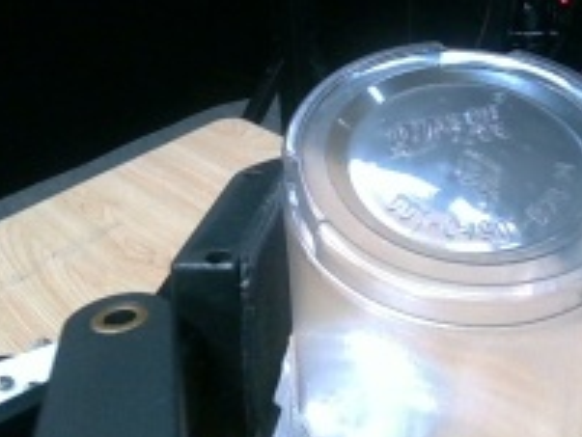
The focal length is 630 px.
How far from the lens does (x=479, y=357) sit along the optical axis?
75mm

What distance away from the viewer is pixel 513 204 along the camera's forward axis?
0.250ft

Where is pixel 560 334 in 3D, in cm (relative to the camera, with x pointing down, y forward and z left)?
(1.4, 7.4, -3.3)

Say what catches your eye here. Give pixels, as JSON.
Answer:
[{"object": "single clear cup", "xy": [467, 166]}]

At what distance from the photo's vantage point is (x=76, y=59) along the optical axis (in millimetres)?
1153

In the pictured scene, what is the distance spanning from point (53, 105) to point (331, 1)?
75.6cm

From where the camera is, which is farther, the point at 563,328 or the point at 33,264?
the point at 33,264

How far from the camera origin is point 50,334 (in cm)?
46.0

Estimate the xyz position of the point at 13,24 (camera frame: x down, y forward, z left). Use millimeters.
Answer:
(-303, 1031, 424)

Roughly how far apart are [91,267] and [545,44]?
1615 millimetres

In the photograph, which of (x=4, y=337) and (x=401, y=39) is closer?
(x=4, y=337)

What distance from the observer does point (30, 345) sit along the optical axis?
1.488 feet

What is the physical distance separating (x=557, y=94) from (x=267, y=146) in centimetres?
56.6

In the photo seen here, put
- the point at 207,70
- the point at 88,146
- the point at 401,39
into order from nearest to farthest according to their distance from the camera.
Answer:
the point at 88,146, the point at 207,70, the point at 401,39

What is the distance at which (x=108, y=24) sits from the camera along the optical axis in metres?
1.17

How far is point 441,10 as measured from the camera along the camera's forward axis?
1.45m

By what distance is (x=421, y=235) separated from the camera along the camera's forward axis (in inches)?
2.93

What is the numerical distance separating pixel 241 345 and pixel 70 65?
1.17 metres
